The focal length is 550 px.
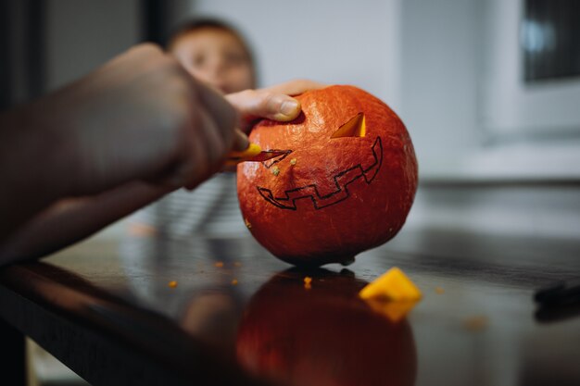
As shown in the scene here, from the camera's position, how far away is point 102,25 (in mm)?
2664

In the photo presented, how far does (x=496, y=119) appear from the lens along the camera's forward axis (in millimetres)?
1615

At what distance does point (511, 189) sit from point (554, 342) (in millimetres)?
1174

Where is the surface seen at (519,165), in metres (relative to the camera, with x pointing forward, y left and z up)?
(1.36, -0.56, 0.07)

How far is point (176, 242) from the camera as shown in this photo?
984 mm

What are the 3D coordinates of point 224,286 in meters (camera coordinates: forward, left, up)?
(0.50, 0.06, -0.08)

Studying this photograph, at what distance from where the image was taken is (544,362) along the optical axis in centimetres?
27

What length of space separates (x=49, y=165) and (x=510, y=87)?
5.02ft

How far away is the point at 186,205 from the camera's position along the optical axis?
71.0 inches

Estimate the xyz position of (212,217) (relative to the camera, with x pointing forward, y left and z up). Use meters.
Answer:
(1.73, 0.24, -0.08)

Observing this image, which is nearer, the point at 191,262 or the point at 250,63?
the point at 191,262

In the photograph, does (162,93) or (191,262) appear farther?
(191,262)

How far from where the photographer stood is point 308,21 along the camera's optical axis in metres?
2.01

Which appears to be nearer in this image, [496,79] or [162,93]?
[162,93]

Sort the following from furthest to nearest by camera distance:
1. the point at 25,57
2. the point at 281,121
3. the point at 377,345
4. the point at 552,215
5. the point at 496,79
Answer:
the point at 25,57 → the point at 496,79 → the point at 552,215 → the point at 281,121 → the point at 377,345

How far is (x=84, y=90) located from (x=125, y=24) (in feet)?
8.43

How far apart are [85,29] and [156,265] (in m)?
2.32

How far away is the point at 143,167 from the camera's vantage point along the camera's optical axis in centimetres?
34

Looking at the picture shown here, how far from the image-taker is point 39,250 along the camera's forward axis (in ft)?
2.23

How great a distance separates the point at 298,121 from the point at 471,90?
1240mm

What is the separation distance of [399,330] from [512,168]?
3.78ft

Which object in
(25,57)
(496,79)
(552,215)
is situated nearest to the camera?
(552,215)

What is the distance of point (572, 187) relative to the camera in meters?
1.28
